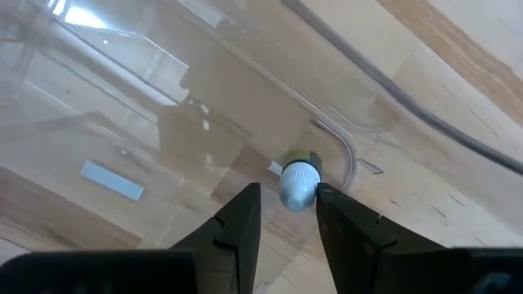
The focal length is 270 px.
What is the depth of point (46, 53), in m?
0.127
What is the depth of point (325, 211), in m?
0.090
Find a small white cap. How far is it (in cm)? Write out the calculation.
Pixel: (300, 175)
Opposite edges: (290, 210), (305, 162)
Size in the image = √((305 - 290)² + (210 - 162)²) = 50 px
Physical size ≈ 2.2 cm
Distance from the camera = focal length × physical size / size in the image = 270 × 2.2 / 50 = 11.9 cm
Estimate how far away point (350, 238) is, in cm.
7.3
